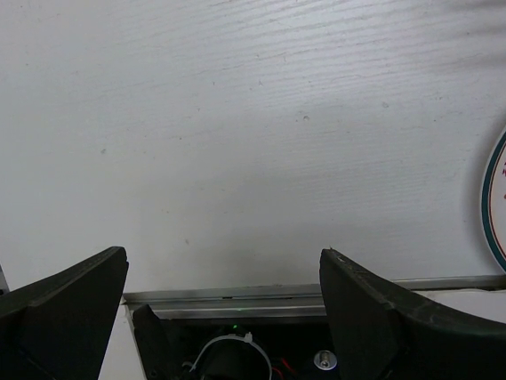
Right now, the plate @ (503, 180) is 8 in from the gripper tips.
